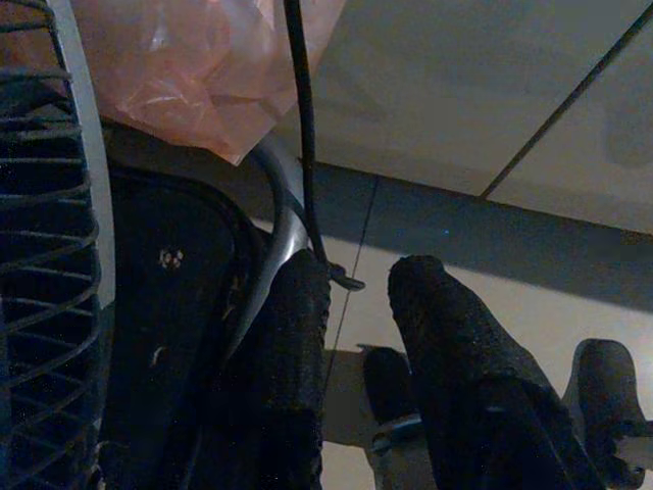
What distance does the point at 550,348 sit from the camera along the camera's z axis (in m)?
0.587

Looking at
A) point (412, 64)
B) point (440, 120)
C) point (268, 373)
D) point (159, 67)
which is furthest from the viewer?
point (440, 120)

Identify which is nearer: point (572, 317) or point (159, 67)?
point (159, 67)

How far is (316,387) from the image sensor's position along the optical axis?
65 millimetres

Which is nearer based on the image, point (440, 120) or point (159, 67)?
point (159, 67)

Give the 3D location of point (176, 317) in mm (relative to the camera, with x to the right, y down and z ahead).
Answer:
(-96, 43, 251)

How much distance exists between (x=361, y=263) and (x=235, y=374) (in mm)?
573

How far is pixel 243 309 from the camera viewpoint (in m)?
0.234

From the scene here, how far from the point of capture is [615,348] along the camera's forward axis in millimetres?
585

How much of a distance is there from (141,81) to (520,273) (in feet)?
1.922

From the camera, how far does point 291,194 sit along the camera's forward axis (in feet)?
0.776

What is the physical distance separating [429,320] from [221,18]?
0.141 meters

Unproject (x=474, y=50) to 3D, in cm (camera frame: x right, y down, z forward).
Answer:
(11.1, -15.4, 31.6)

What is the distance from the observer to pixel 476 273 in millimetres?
616

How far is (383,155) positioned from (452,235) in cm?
16.7

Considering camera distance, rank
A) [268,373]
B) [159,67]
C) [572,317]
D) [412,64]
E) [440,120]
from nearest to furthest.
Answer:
[268,373]
[159,67]
[412,64]
[440,120]
[572,317]

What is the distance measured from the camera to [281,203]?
0.773ft

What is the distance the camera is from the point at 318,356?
7.1 centimetres

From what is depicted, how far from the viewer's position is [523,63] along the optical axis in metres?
0.317

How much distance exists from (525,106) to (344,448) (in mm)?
511

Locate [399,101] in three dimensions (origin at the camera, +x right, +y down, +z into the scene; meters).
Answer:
(0.067, -0.146, 0.407)

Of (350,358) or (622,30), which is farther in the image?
(350,358)

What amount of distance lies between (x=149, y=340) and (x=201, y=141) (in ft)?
0.455
